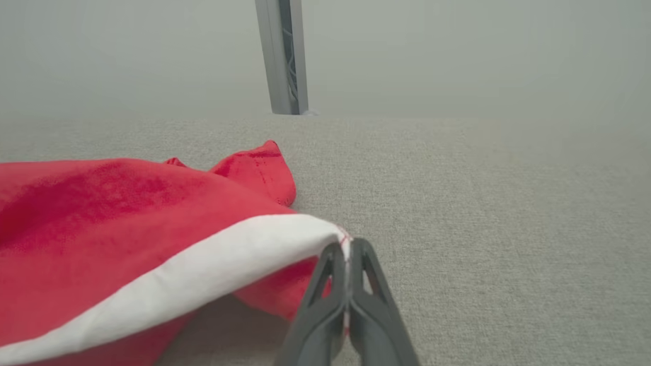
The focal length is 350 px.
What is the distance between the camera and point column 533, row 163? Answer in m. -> 0.272 m
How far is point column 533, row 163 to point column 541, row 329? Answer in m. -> 0.162 m
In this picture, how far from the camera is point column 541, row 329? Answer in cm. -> 14.9 cm
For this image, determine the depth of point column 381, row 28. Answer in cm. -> 58.2 cm
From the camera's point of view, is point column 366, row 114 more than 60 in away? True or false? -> False
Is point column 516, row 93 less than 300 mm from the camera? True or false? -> False
